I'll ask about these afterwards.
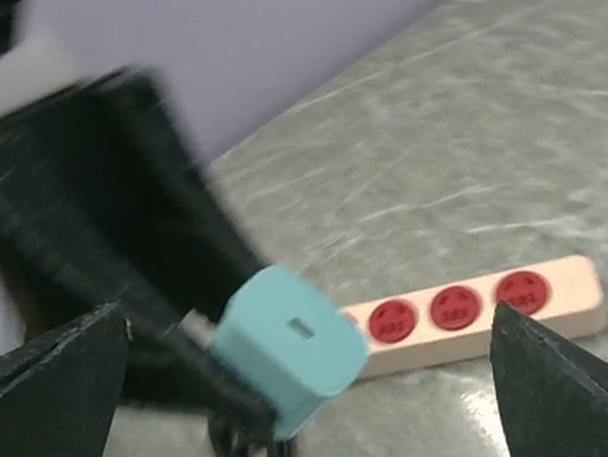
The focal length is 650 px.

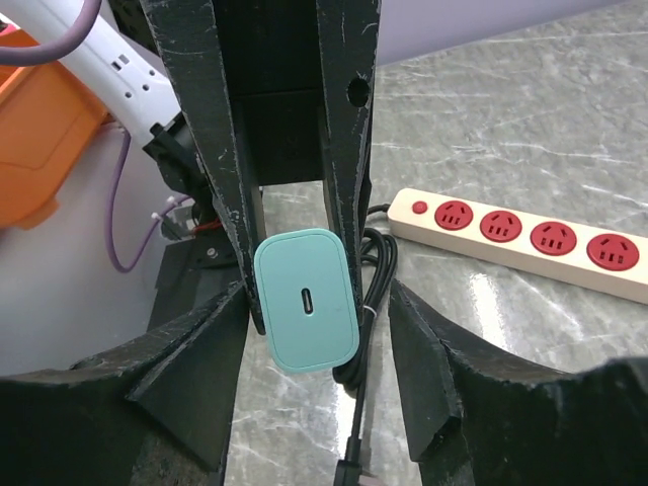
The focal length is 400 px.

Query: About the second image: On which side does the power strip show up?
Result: Right.
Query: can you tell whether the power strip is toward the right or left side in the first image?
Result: Right.
